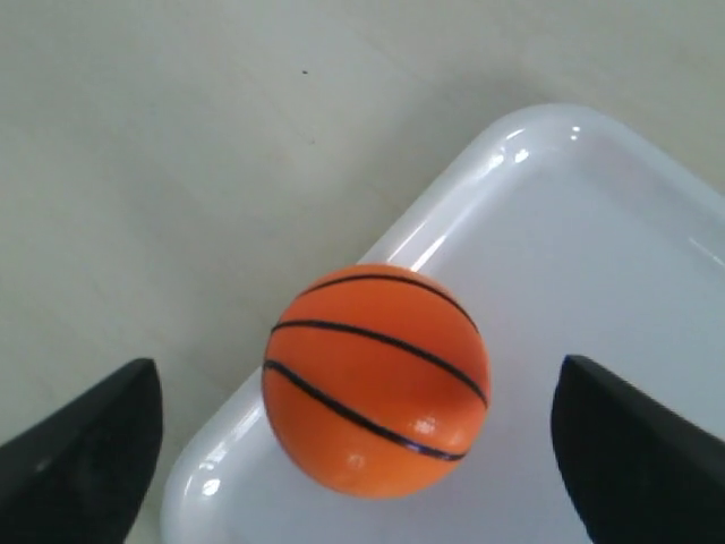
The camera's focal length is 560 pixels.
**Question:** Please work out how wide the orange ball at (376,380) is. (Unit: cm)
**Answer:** 5.4 centimeters

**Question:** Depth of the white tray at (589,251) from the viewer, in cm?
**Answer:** 18.9 centimeters

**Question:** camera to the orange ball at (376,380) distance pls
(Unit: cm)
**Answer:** 12.2 centimeters

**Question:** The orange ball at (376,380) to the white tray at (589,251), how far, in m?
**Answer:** 0.103 meters

